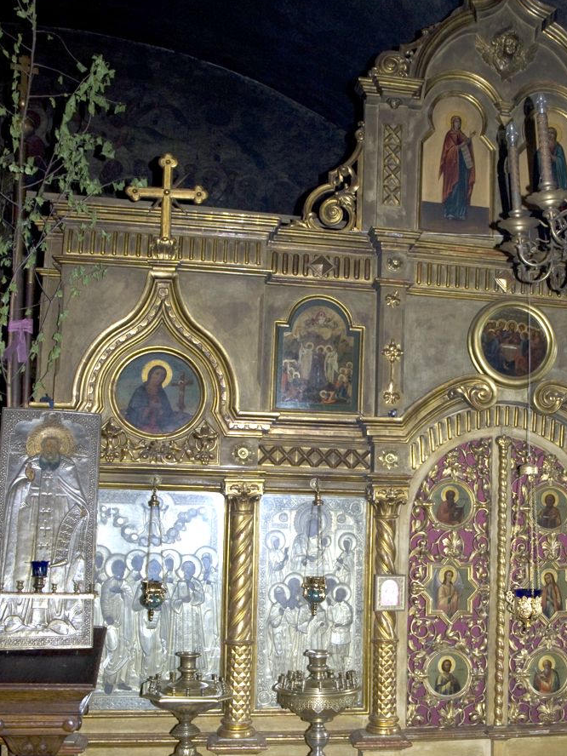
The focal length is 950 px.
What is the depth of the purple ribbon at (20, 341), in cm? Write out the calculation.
Edges: (25, 317), (19, 364)
Physical size ≈ 26.4 cm
Size in the image = √((25 − 19)² + (364 − 317)²) = 47 px
Depth = focal length × physical size / size in the image = 950 × 26.4 / 47 = 533.6 cm
